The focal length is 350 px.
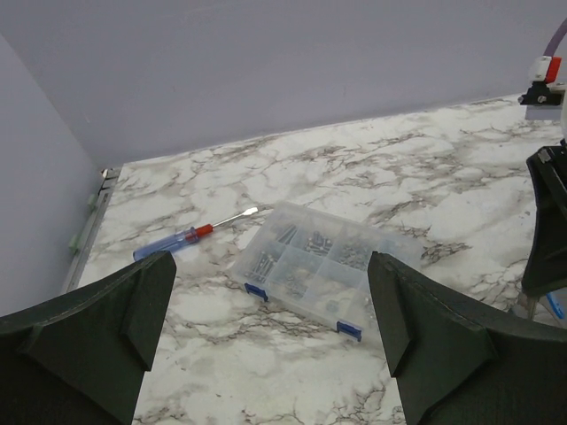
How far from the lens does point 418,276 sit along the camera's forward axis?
0.361 feet

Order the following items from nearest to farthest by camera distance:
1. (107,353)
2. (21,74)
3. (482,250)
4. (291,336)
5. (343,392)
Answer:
(107,353) → (343,392) → (291,336) → (482,250) → (21,74)

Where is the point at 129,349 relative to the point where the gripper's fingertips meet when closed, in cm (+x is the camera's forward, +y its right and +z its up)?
(-4.1, -4.2, -2.3)

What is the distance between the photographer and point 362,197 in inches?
21.17

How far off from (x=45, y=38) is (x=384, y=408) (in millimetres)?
696

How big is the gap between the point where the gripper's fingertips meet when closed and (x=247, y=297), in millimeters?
314

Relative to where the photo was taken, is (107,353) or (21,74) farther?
(21,74)

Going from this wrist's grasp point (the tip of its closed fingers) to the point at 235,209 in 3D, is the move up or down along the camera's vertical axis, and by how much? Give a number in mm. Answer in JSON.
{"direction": "up", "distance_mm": 31}

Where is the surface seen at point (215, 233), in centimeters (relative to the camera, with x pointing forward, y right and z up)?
(53.3, -10.8, -2.5)

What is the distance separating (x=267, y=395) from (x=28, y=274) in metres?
0.39

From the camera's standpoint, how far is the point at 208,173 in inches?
25.12

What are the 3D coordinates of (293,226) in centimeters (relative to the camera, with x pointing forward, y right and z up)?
(46.8, 1.0, -1.3)

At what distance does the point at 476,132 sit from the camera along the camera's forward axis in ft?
1.98

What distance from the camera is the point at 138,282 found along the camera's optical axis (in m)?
0.11

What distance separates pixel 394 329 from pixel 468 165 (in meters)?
0.52

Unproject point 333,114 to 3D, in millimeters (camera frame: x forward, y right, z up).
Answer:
(683, 93, 201)

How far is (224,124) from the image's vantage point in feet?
2.23

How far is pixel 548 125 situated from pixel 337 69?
376mm

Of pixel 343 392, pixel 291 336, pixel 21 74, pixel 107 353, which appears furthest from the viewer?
pixel 21 74

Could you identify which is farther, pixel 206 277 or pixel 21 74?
pixel 21 74

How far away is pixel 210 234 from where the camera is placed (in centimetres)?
53.3

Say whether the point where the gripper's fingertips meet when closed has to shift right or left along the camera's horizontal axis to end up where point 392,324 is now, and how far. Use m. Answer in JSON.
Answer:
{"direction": "right", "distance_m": 0.044}

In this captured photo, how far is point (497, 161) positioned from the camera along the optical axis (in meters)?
0.55

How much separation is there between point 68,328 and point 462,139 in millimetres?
649

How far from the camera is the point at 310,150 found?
639mm

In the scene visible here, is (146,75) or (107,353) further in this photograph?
(146,75)

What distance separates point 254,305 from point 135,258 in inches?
7.78
